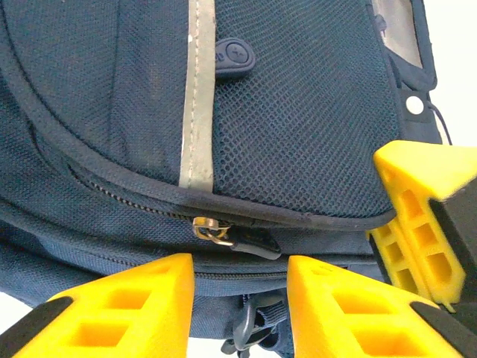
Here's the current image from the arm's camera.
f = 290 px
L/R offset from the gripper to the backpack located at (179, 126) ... 18 mm left
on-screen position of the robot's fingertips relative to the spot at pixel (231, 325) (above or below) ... above
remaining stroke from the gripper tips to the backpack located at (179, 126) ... 12 mm
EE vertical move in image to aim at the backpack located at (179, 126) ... up
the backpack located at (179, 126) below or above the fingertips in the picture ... above
